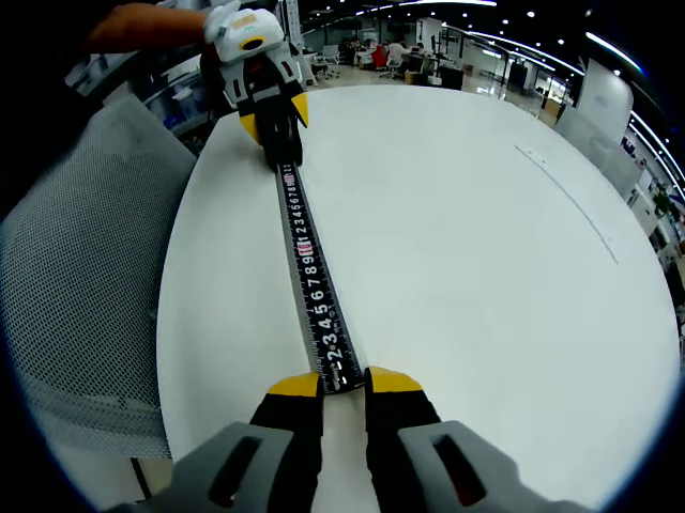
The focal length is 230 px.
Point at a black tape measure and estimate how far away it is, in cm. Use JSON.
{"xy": [322, 321], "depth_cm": 13.4}
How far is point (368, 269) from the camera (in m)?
0.167
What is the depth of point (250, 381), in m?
0.123
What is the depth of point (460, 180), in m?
0.231
